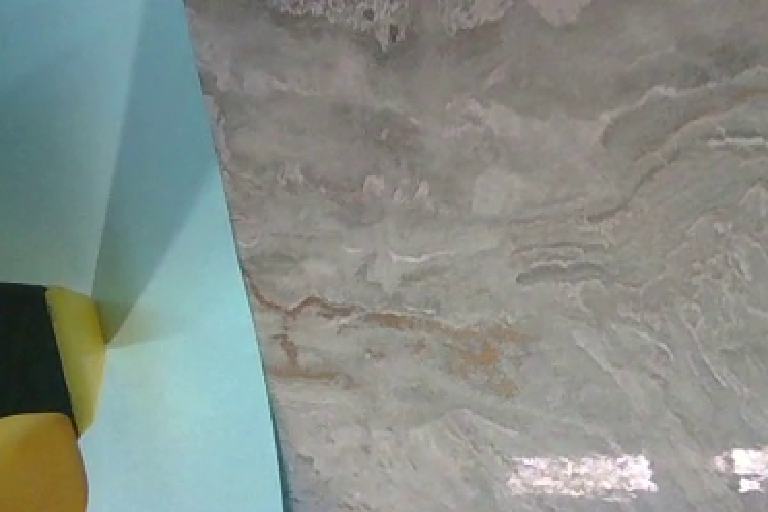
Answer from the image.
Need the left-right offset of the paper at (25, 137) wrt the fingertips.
Approximately 0.124 metres to the left.
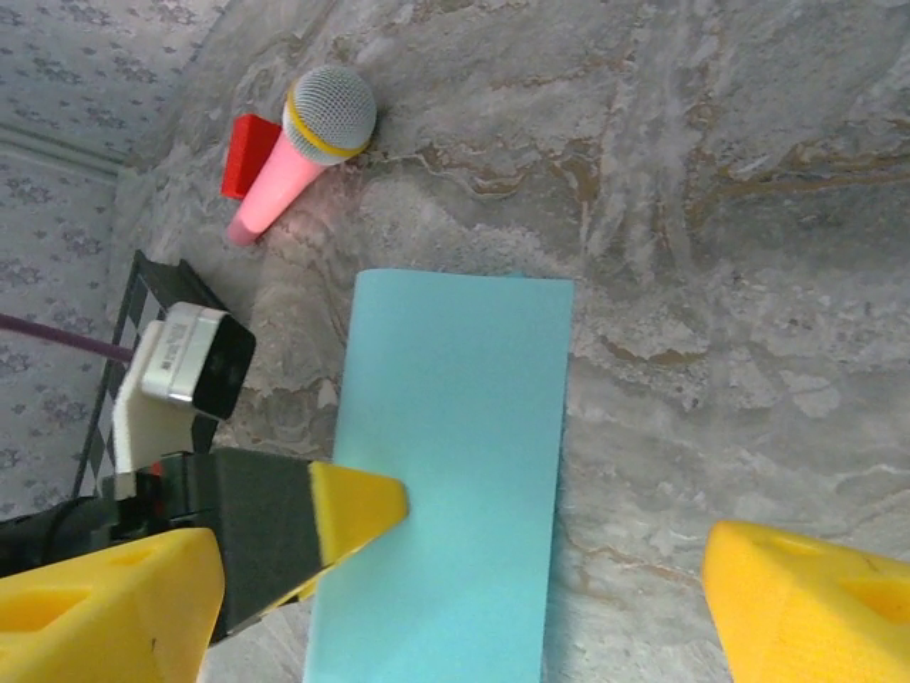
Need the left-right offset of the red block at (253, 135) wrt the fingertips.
Approximately 0.148 metres to the left.
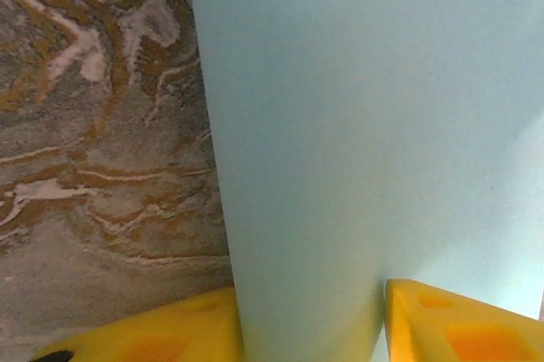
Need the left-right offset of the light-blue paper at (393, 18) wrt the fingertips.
Approximately 0.014 metres to the right.
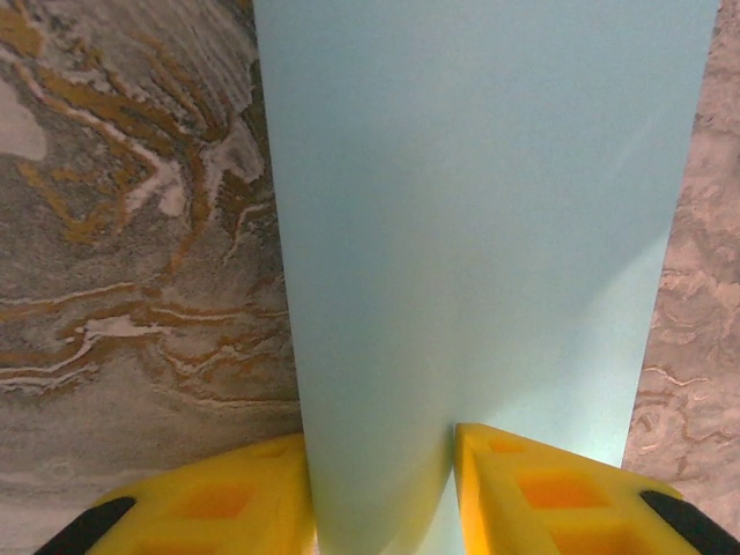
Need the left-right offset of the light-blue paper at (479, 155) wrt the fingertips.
Approximately 0.017 metres to the right.
